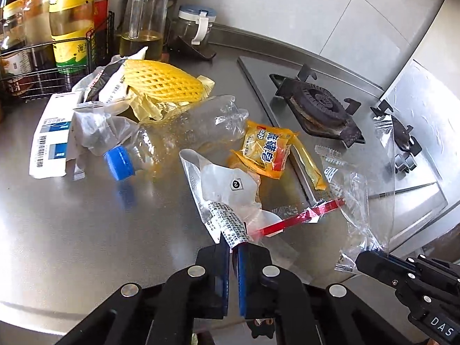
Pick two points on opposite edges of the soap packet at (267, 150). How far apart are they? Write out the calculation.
Actual span: about 5.5 cm
Edge pixels: (243, 143), (287, 156)
Span in the image = sqrt((287 - 243)^2 + (156 - 143)^2) = 46 px
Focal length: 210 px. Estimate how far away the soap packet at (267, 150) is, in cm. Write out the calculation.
Depth = focal length * actual span / span in the image = 210 * 5.5 / 46 = 25.1 cm
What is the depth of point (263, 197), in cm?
24.7
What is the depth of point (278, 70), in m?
0.482
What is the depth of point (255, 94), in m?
0.385
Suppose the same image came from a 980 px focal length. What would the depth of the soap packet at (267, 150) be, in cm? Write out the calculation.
Depth = focal length * actual span / span in the image = 980 * 5.5 / 46 = 117.2 cm
